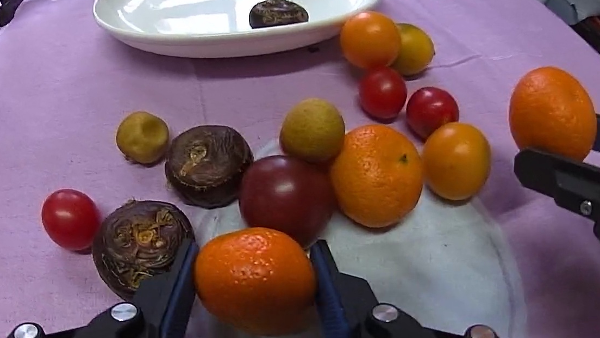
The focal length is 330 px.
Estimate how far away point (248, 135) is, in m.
0.18
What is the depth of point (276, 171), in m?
0.12
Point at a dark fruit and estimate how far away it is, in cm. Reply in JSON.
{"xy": [286, 194], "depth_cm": 12.2}
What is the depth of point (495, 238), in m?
0.13
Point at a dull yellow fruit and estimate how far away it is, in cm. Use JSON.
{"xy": [142, 135], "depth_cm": 16.1}
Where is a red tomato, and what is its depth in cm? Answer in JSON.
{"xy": [69, 213], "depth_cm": 13.1}
